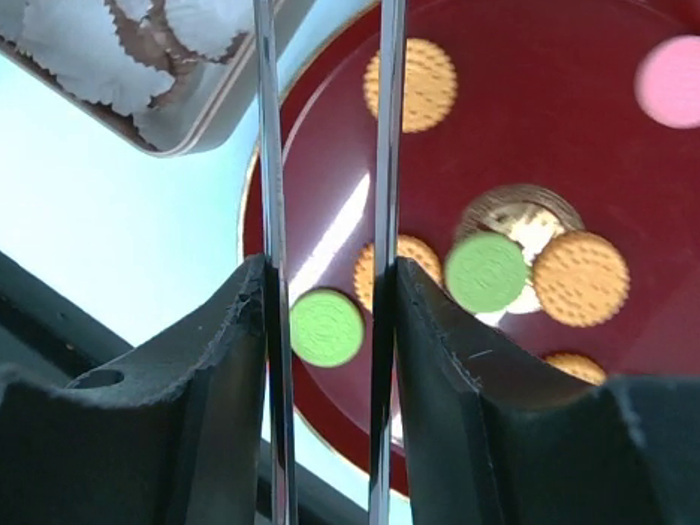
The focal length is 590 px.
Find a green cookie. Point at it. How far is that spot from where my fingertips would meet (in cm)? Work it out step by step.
Where the fingertips would meet: at (332, 264), depth ≈ 14.9 cm
Green cookie: at (325, 317), depth ≈ 33.1 cm
Ahead = object depth - fingertip depth = 33.1 - 14.9 = 18.2 cm
Right of the fingertips ≈ -0.6 cm
Down from the fingertips ≈ 5.1 cm
Straight-line distance = √(ahead² + right² + down²) = √(18.2² + (-0.6)² + 5.1²) = 18.9 cm
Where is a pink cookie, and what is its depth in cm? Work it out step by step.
Pixel: (687, 78)
Opposite edges: (688, 36), (688, 127)
Apparent size = 127 - 36 = 91 px
Physical size ≈ 4.5 cm
Depth = focal length × physical size / apparent size = 590 × 4.5 / 91 = 29.2 cm
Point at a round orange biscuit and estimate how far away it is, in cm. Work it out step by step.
Pixel: (581, 275)
Opposite edges: (547, 247), (614, 314)
Apparent size = √((614 - 547)² + (314 - 247)²) = 95 px
Physical size ≈ 4.9 cm
Depth = focal length × physical size / apparent size = 590 × 4.9 / 95 = 30.4 cm
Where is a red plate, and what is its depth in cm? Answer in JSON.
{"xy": [545, 33], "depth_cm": 30.0}
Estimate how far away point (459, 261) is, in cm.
31.5
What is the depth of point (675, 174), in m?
0.30
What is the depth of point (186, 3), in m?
0.32
